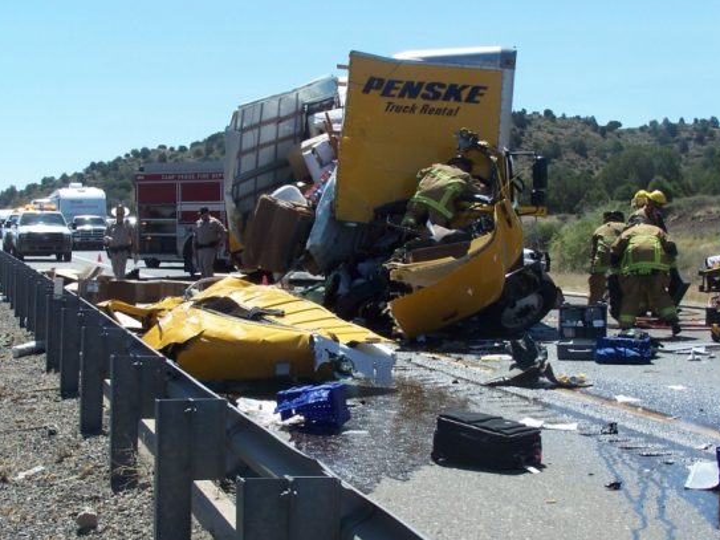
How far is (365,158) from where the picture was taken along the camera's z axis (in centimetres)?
1414

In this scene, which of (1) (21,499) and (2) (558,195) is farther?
(2) (558,195)

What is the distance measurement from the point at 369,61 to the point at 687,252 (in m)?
21.0

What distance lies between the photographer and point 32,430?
820 centimetres

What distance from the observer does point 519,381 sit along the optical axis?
9655 millimetres

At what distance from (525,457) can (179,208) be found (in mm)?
22587

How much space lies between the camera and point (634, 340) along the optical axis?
1161 centimetres

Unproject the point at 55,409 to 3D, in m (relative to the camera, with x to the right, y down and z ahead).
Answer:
(-2.37, 1.08, 8.94)

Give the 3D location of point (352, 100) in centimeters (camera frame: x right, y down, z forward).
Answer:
(-10, -207, 1404)

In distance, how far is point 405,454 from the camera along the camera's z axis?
22.6ft

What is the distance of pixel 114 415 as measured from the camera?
610cm

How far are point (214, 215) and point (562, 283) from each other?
8537 mm

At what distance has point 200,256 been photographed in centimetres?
2089

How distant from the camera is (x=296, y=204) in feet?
50.8

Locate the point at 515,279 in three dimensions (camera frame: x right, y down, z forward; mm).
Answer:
(1825, 109, 13434)

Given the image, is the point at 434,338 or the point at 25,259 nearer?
the point at 434,338

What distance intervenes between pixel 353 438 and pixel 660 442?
6.42 ft

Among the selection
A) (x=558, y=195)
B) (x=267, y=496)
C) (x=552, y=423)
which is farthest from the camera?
(x=558, y=195)

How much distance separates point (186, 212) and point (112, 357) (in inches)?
877

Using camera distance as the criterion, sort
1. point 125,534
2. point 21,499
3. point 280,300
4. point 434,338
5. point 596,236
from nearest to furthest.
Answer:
point 125,534 < point 21,499 < point 280,300 < point 434,338 < point 596,236

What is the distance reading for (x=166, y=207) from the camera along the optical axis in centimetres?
2858

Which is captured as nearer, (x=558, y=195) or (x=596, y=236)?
(x=596, y=236)

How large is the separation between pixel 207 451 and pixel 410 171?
1009 centimetres
